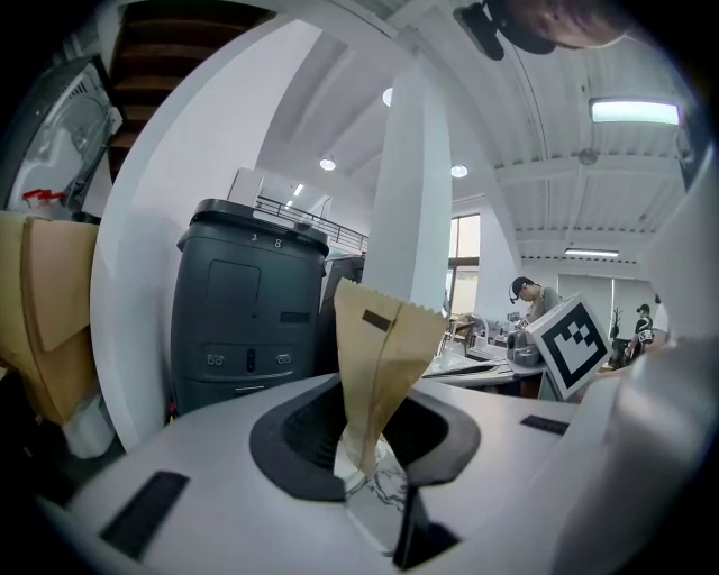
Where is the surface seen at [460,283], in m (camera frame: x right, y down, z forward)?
(3.296, -0.174, 5.040)

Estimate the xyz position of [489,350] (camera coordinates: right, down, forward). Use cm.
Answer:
(125.0, 59.7, 133.7)

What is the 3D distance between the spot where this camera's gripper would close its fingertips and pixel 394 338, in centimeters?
5.5

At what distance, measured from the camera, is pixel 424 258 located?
0.47 metres

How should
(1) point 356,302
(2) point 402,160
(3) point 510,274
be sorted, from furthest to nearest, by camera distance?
(3) point 510,274 > (2) point 402,160 > (1) point 356,302

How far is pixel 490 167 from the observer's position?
53.65 inches

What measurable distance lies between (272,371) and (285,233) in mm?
480

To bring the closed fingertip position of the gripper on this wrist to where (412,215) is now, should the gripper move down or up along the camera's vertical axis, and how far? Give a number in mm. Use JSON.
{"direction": "up", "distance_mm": 280}

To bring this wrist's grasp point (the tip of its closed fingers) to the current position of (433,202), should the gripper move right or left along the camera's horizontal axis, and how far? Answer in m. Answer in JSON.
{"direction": "right", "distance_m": 0.235}

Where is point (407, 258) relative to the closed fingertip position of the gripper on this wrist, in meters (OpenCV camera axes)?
(0.133, -0.141, 0.368)

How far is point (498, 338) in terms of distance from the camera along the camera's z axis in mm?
2261

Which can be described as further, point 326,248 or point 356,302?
point 326,248

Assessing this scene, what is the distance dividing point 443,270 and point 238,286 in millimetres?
664

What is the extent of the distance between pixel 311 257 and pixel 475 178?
218.95 inches

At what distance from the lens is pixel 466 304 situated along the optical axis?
4721 mm

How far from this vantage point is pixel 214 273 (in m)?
0.41

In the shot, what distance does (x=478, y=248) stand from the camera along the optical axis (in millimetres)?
4612

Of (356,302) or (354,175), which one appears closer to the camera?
(356,302)

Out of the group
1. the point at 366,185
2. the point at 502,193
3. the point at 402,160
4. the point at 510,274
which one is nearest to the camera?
the point at 402,160

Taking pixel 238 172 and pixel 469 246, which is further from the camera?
pixel 469 246

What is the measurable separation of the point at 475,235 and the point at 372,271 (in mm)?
5761

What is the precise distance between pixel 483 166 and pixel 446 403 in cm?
227.5

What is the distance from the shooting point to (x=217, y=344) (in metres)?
0.42

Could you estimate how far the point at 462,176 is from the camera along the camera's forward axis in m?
3.82

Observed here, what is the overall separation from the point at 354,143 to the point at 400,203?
5003 mm

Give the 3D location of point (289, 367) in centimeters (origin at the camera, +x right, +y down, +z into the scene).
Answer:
(-25.8, 29.4, 57.1)

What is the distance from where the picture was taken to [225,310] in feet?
1.42
